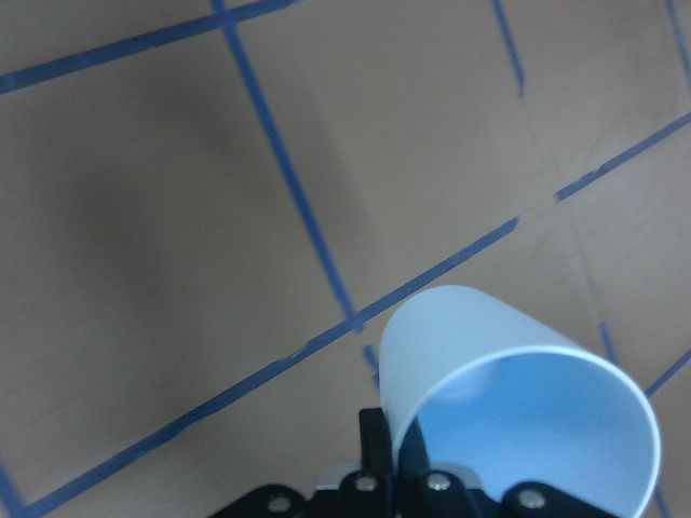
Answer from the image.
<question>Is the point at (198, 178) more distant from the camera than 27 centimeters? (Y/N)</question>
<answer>Y</answer>
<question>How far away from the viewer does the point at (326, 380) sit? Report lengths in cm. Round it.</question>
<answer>Roughly 38 centimeters from the viewpoint.</answer>
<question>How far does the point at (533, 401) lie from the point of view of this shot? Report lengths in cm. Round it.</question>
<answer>It's about 19 centimeters away.</answer>
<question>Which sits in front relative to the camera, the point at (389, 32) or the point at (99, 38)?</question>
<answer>The point at (99, 38), it seems.</answer>
